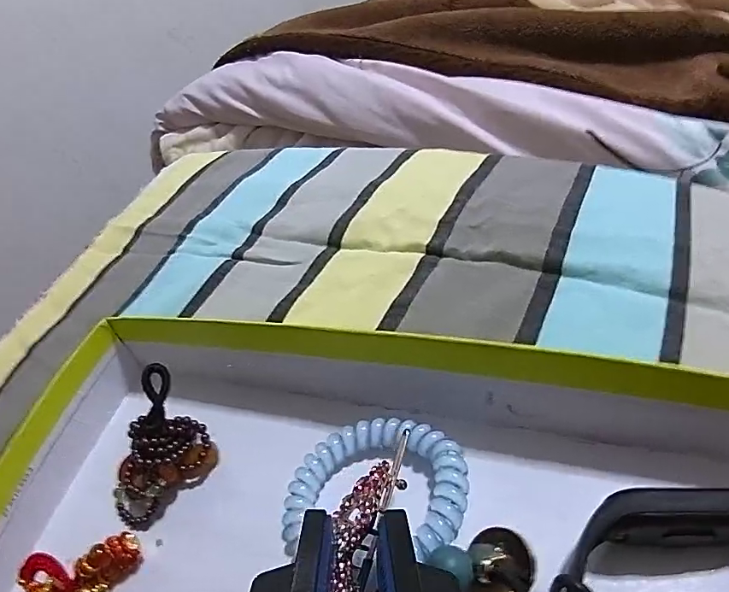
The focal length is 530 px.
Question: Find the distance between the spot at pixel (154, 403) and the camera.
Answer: That's 15.9 centimetres.

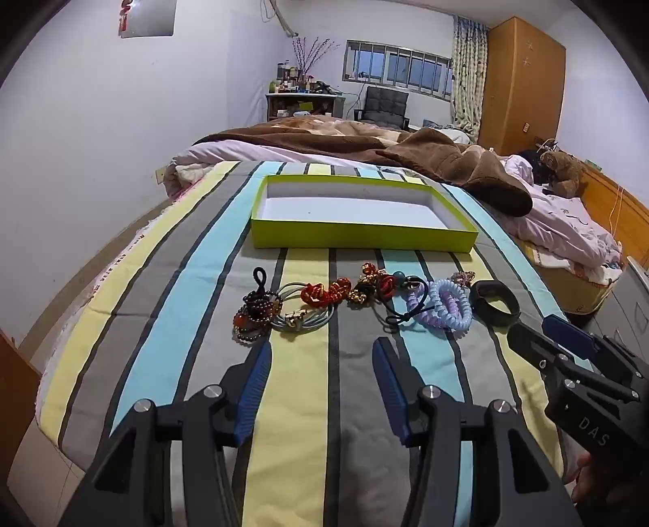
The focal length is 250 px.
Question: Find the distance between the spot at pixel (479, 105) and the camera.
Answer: That's 166.6 centimetres.

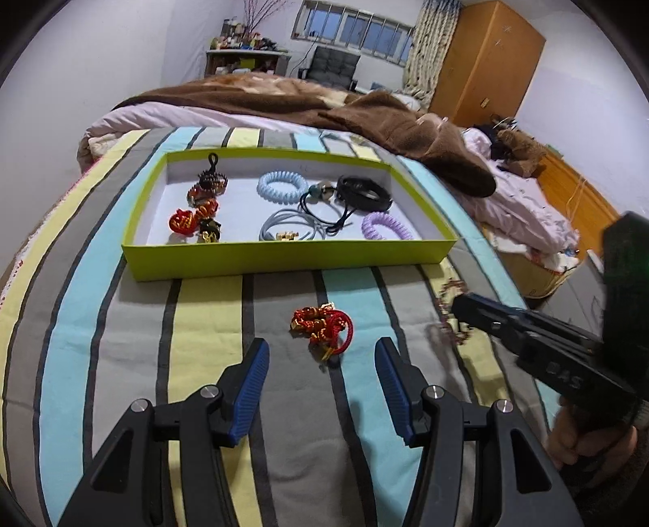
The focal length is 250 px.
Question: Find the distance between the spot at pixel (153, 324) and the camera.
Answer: That's 12.8 centimetres.

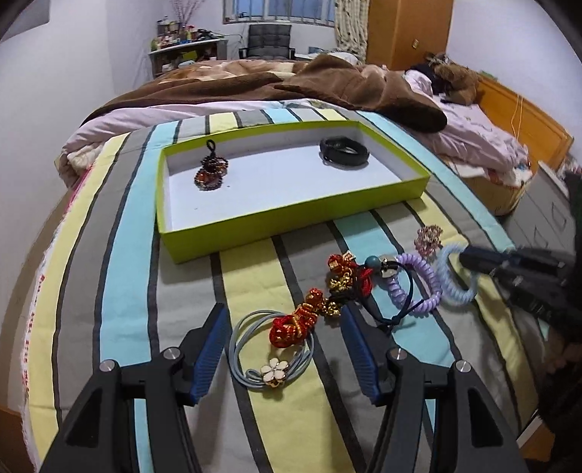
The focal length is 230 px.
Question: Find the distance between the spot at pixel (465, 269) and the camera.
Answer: That's 18.5 centimetres.

